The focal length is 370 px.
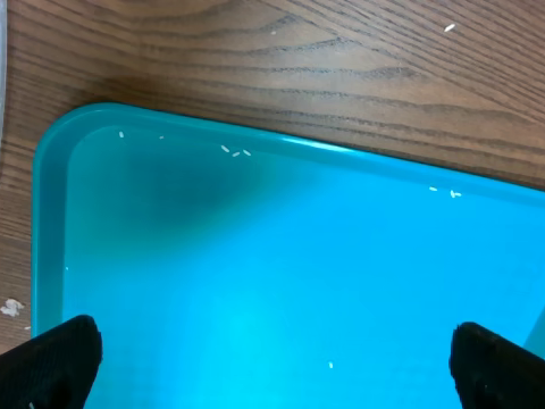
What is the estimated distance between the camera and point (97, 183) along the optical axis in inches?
9.38

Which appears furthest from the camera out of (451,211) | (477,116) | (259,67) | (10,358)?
(451,211)

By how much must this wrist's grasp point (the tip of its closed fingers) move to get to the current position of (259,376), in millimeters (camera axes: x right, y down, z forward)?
(-11, 109, 211)

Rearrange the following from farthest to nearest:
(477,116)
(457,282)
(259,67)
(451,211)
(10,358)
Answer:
(457,282) → (451,211) → (477,116) → (259,67) → (10,358)

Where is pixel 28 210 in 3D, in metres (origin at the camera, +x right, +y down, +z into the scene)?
(-0.160, 0.004, 0.242)

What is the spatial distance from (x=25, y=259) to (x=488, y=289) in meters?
0.351

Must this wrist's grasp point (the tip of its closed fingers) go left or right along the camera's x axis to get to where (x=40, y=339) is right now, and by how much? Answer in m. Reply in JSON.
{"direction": "left", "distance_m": 0.049}

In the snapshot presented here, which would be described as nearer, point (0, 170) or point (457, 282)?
point (0, 170)

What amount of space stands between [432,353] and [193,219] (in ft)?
0.766

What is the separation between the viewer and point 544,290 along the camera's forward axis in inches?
11.88

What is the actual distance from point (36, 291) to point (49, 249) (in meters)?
0.030

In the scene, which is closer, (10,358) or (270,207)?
(10,358)

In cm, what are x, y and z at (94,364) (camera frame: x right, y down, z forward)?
(-4.5, 4.0, 9.3)

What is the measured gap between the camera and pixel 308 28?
8.59 inches

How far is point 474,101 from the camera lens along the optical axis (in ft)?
0.793

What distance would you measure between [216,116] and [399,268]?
17.6cm

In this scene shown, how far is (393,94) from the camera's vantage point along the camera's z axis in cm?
23.6

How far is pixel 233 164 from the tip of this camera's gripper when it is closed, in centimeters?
16.1

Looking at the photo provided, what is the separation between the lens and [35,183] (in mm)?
224

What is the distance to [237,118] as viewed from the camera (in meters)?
0.233

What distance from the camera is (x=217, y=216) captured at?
254mm

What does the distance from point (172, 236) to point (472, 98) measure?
0.731ft

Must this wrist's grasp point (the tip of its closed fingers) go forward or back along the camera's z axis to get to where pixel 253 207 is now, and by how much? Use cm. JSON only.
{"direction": "forward", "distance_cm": 15.9}

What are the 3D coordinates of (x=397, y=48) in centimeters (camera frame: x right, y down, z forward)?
(7.8, -9.7, 22.6)

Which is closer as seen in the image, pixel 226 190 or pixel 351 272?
pixel 226 190

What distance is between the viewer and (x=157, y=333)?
282 millimetres

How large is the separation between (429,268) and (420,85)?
5.42 inches
